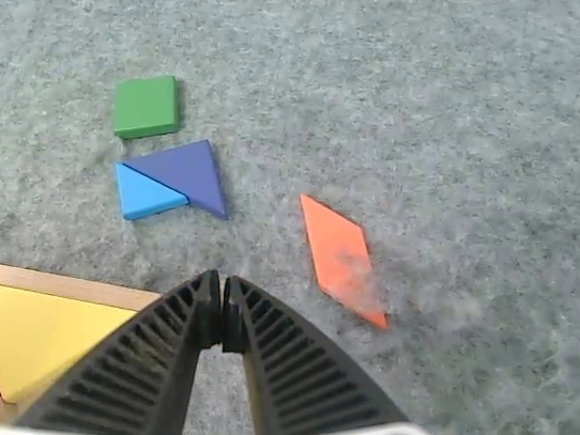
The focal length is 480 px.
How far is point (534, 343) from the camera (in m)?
0.21
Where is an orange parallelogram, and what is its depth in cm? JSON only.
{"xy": [338, 255], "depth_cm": 22.9}
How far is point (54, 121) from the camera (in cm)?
29.1
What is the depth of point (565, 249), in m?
0.23
